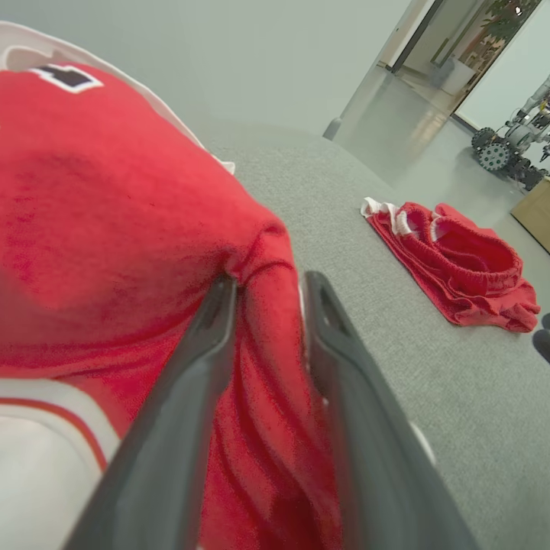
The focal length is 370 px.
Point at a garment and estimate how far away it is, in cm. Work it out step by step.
Pixel: (484, 295)
Endpoints: (420, 287), (491, 230)
Size in pixels = sqrt((491 - 420)^2 + (287 - 230)^2) = 91 px
Actual size ≈ 8.4 cm
Depth = focal length * actual size / size in pixels = 370 * 8.4 / 91 = 34.2 cm
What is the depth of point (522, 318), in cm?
35.0
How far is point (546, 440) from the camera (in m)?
0.284
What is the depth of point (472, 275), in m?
0.318
